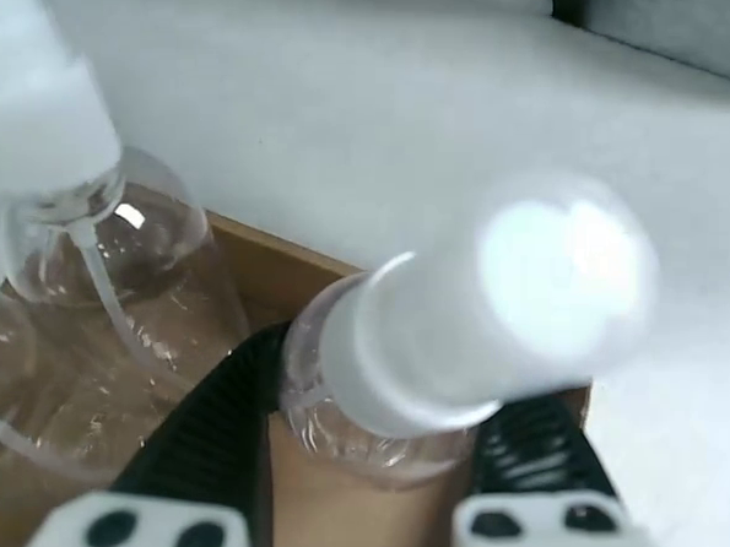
distance camera point (585, 70)
Answer in mm. Roughly is fine. Spell it out.
Two hundred sixty-eight millimetres.
distance camera point (3, 11)
Answer in mm. Roughly is fine. Spell it out.
Eighty-two millimetres.
distance camera point (225, 88)
Answer in mm. Roughly is fine. Spell it out.
Two hundred fifty-two millimetres.
distance camera point (389, 519)
Answer in mm. Roughly is fine. Spell it out.
One hundred seventy-two millimetres.
distance camera point (276, 19)
Answer in mm. Roughly is fine. Spell it out.
Two hundred seventy-one millimetres.
distance camera point (265, 314)
Answer in mm. Roughly is fine. Spell it out.
One hundred ninety-three millimetres.
How far apart are point (585, 70) and point (276, 19) in real space, point to point? Answer in mm. Roughly is fine. Spell it out.
One hundred fifty-three millimetres.
Please report the distance between the lens and point (304, 466). Answer in mm. Roughly is fine. Spell it out.
One hundred seventy-seven millimetres.
